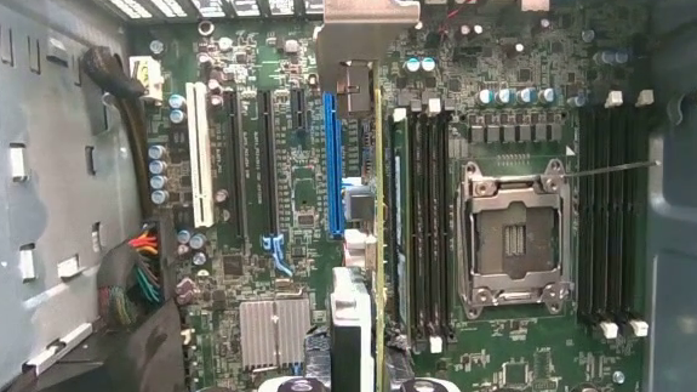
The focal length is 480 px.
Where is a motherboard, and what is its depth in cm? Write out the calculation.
Position in the image: (514, 245)
Opposite edges: (154, 202), (643, 202)
Size in the image = 643 - 154 = 489 px
Actual size ≈ 31.3 cm
Distance = focal length * actual size / size in the image = 480 * 31.3 / 489 = 30.7 cm
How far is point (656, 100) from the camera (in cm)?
29.9
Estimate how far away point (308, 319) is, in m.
0.305
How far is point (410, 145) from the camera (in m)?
0.298
